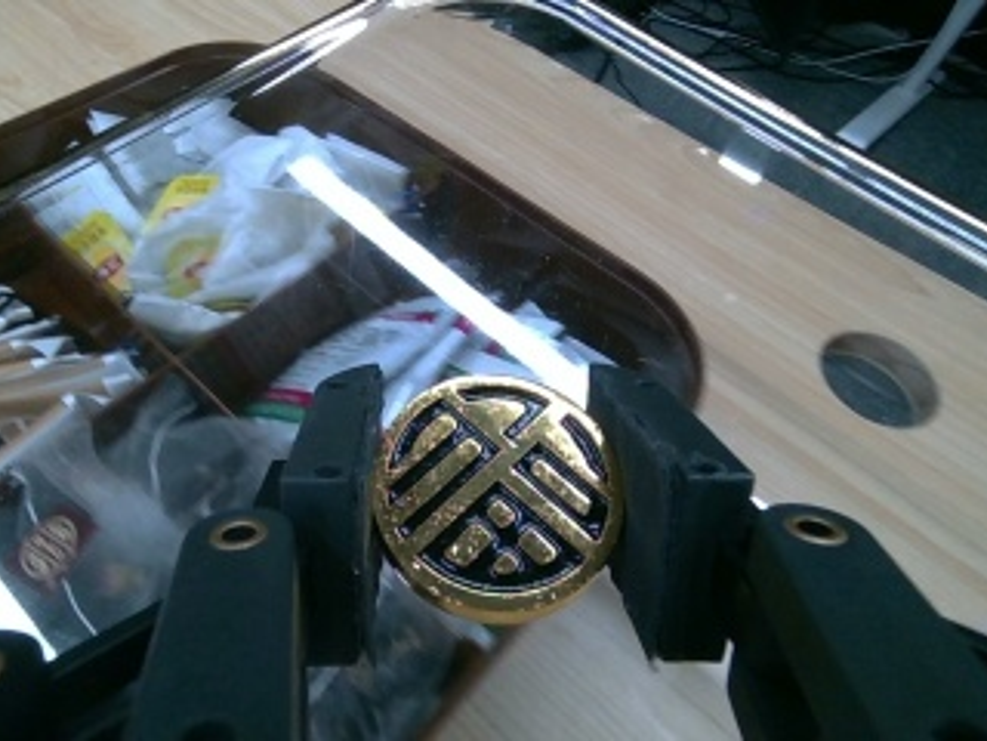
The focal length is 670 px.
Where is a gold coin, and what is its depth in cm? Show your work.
Location: (495, 492)
Opposite edges: (458, 613), (534, 385)
Span in the image = √((534 - 458)² + (613 - 385)²) = 240 px
Actual span ≈ 3.4 cm
Distance from the camera = focal length · actual span / span in the image = 670 · 3.4 / 240 = 9.5 cm
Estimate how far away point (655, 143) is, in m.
0.37
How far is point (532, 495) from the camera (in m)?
0.09
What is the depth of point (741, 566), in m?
0.07
